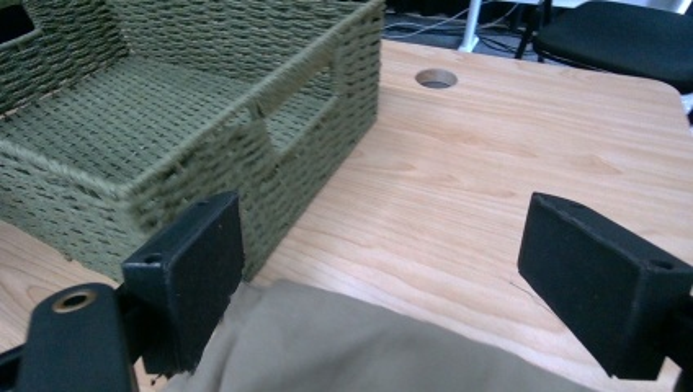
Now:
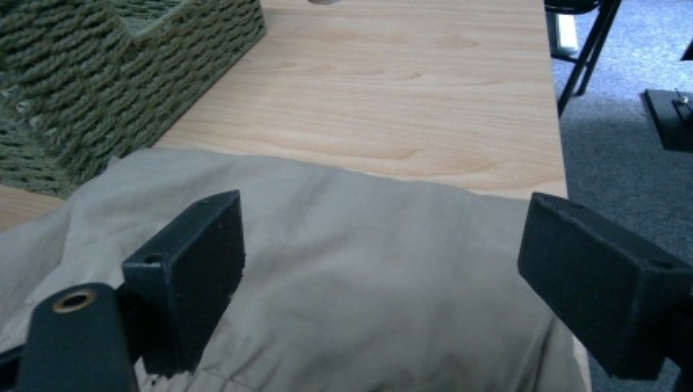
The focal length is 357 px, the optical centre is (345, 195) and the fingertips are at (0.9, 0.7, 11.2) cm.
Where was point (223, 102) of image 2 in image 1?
[340, 208]
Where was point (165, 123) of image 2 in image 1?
[283, 231]
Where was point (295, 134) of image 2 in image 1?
[425, 271]
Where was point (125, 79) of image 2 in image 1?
[261, 199]
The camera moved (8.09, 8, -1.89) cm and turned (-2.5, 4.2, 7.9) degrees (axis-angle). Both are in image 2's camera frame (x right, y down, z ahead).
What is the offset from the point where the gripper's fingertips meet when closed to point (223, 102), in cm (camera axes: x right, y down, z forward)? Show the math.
In image 1: (340, 208)
Lens distortion: small
Corrected for the turn = (340, 208) rotated by (2.5, -4.2, -7.9) degrees = (315, 195)
Parallax in y = 195 − 102 = 93 px
Pixels from centre = 195 − 195 = 0 px
Depth = (focal length × move down − pixels from centre × move ahead) ÷ parallax = (357 × 8 − 0 × (-1.89)) ÷ 93 = (2856 − 0) ÷ 93 = 2856 ÷ 93 = 30.7 cm
Right of the camera ≈ -10.7 cm
Down from the camera ≈ -8.1 cm
Offset = (right, down, depth) − fingertips = (-10.7, -8.1, 30.7) − (0.9, 0.7, 11.2) = (-11.6, -8.8, 19.5) cm
Between the fingers? no
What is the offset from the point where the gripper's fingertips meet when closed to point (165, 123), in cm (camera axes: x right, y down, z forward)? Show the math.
In image 1: (283, 231)
Lens distortion: small
Corrected for the turn = (283, 231) rotated by (2.5, -4.2, -7.9) degrees = (261, 226)
Parallax in y = 226 − 123 = 103 px
Pixels from centre = 226 − 195 = 31 px
Depth = (focal length × move down − pixels from centre × move ahead) ÷ parallax = (357 × 8 − 31 × (-1.89)) ÷ 103 = (2856 − (-58.59)) ÷ 103 = 2914.59 ÷ 103 = 28.3 cm
Right of the camera ≈ -14.4 cm
Down from the camera ≈ -5.8 cm
Offset = (right, down, depth) − fingertips = (-14.4, -5.8, 28.3) − (0.9, 0.7, 11.2) = (-15.3, -6.5, 17.1) cm
Between the fingers? no
